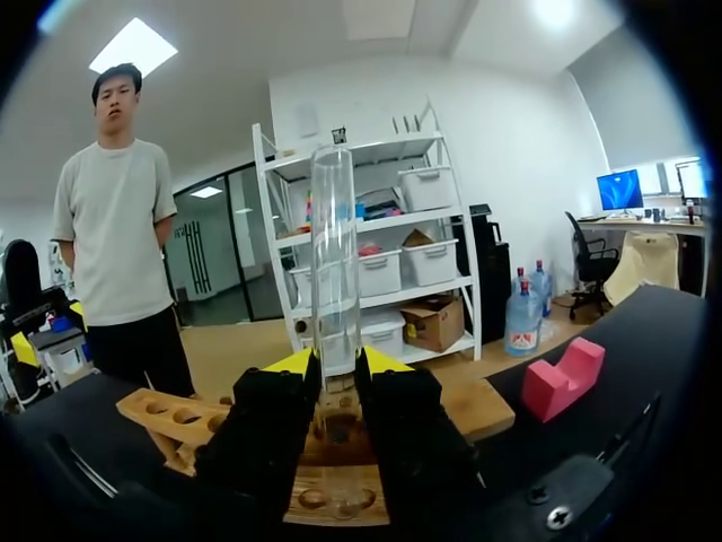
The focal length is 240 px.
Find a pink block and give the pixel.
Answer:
[561,381]

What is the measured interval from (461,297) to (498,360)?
19.92 inches

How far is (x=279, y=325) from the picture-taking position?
2959mm

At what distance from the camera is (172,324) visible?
605 millimetres

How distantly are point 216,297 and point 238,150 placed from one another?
2.261m

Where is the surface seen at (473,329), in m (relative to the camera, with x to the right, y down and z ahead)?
(0.818, 0.424, 1.338)

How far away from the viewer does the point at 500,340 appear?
1.437m

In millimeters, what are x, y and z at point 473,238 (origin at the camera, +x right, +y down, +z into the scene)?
(737, -141, 1240)

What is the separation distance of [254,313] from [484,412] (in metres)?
3.602

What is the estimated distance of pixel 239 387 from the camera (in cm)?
7.1

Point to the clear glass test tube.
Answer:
(335, 250)

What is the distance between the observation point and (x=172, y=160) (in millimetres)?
2788

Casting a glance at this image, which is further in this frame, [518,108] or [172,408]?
[518,108]

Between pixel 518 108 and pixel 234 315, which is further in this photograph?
pixel 234 315

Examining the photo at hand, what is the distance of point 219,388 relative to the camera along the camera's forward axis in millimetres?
1515

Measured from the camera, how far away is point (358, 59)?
5.150 ft

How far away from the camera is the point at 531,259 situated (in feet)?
5.517

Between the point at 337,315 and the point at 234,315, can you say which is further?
the point at 234,315

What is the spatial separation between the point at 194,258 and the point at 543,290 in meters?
4.436
